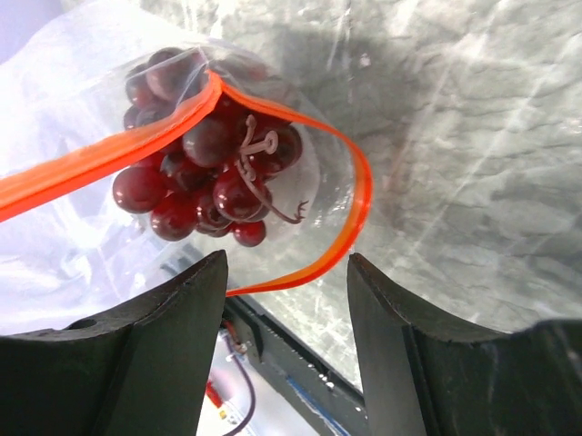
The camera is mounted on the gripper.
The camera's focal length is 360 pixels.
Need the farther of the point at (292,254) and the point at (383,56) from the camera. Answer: the point at (292,254)
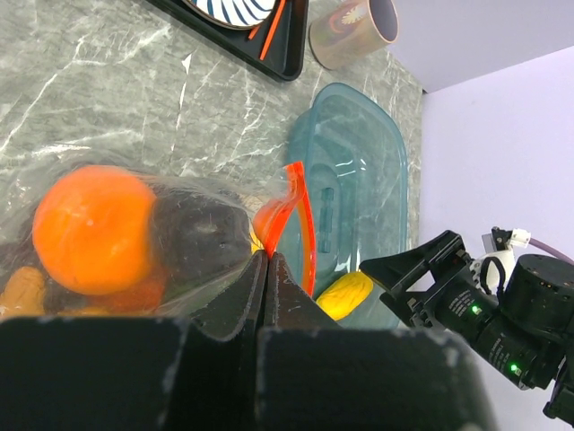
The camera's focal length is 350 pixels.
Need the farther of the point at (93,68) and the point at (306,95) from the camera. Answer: the point at (306,95)
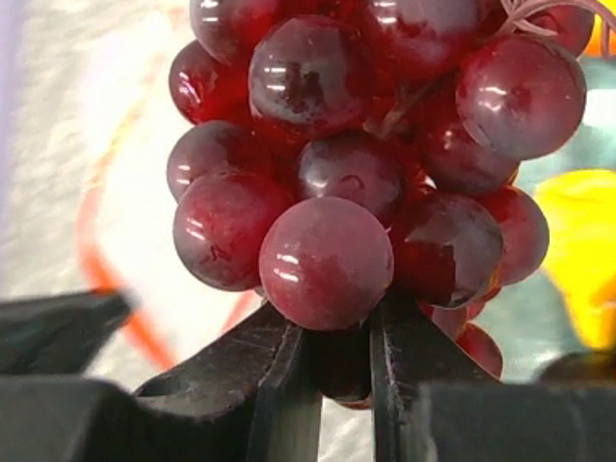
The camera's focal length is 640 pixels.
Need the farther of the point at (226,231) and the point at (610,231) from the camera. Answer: the point at (610,231)
